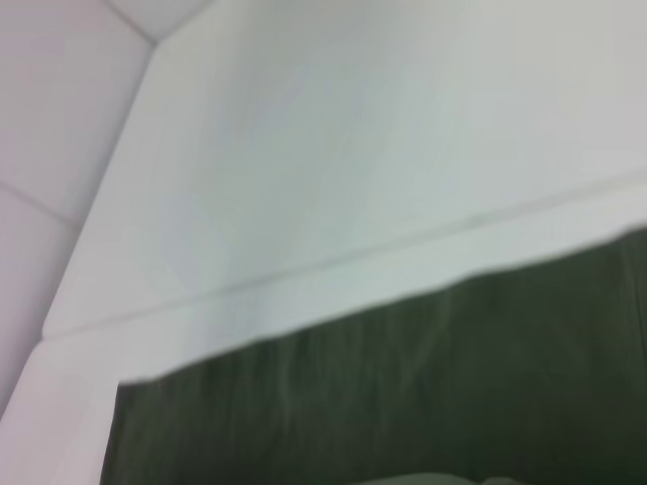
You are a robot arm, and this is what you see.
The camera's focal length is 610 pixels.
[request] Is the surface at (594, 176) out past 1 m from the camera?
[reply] no
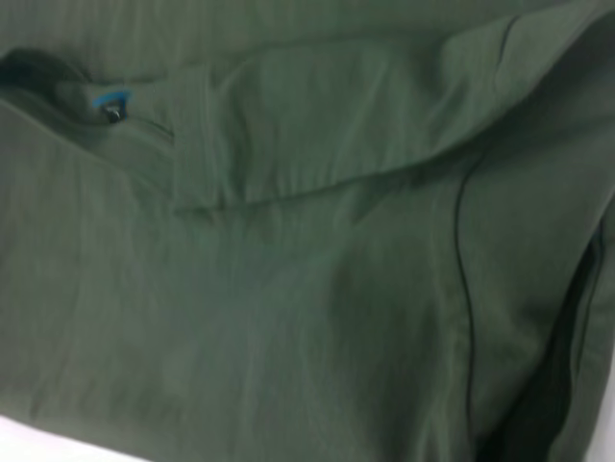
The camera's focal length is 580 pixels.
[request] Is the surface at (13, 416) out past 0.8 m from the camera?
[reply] no
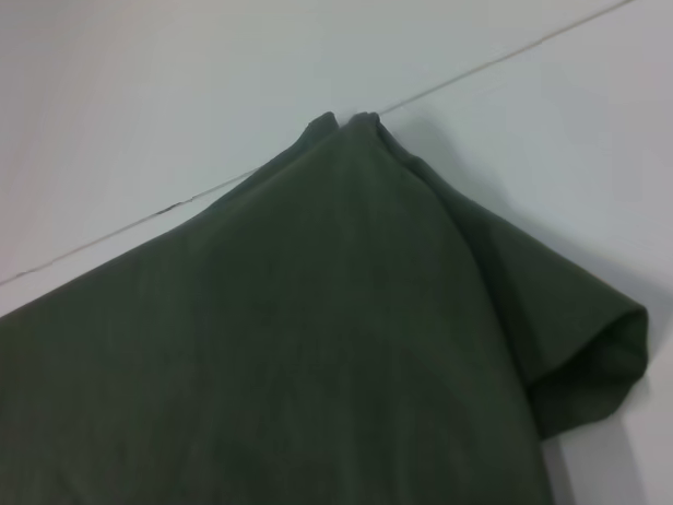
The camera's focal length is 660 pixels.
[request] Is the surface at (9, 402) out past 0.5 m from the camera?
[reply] no
